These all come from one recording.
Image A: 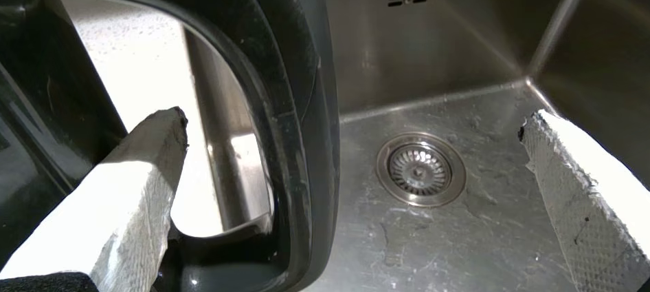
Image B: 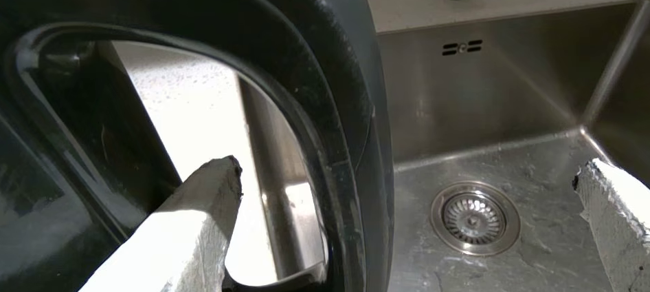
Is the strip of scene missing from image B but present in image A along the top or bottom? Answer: bottom
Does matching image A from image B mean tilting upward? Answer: no
